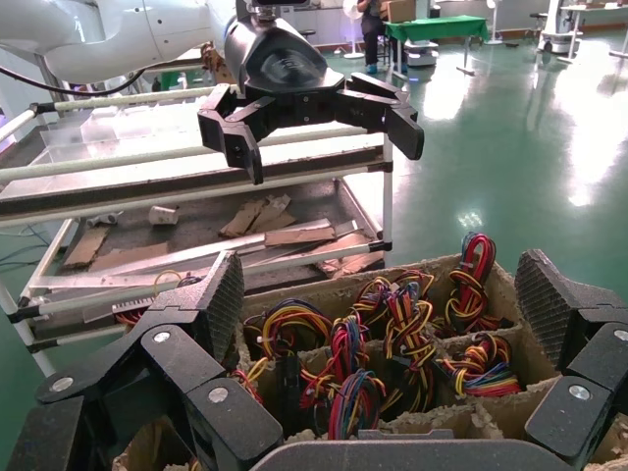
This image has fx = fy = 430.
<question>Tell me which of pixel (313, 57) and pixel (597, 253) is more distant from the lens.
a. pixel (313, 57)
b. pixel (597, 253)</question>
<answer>b</answer>
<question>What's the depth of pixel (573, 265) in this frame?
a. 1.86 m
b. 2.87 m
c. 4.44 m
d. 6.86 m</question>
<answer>a</answer>
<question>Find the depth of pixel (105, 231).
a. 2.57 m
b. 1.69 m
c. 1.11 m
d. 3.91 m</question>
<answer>b</answer>
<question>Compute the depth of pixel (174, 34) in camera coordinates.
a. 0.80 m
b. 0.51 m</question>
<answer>b</answer>
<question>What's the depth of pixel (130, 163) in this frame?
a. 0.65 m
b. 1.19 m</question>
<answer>b</answer>
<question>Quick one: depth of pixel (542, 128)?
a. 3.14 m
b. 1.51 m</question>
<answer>a</answer>
